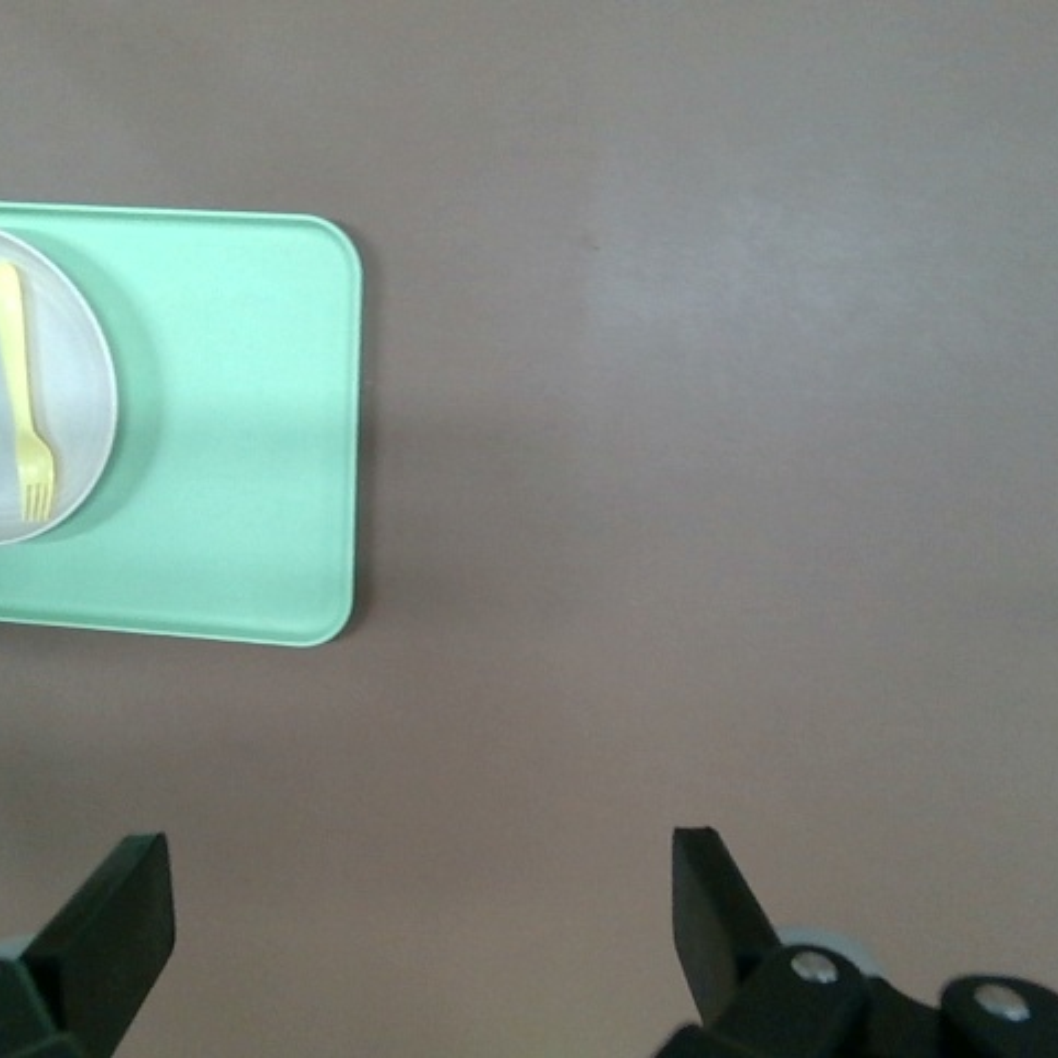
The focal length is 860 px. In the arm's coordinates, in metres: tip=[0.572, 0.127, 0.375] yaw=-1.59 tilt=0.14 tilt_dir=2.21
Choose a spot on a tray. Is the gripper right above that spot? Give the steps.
Tray: at (234, 441)
Where the gripper would land: (521, 508)
Gap right in the picture ~ -0.179 m
Gap up in the picture ~ 0.043 m
Picture right, in the arm's axes = (cos(yaw), sin(yaw)) = (cos(-1.59), sin(-1.59)) = (-0.019, -1.000)
Picture up, in the arm's axes = (-sin(yaw), cos(yaw)) = (1.000, -0.019)
Move = gap right * picture right + gap up * picture up = -0.179 * (-0.019, -1.000) + 0.043 * (1.000, -0.019) = (0.046, 0.178) m
New position = tip + move = (0.572, 0.127) + (0.046, 0.178) = (0.618, 0.305) m
Length of the move = sqrt(0.046**2 + 0.178**2) = 0.184 m
Lined up (within 0.02 m)? 0.184 >= 0.02, so no
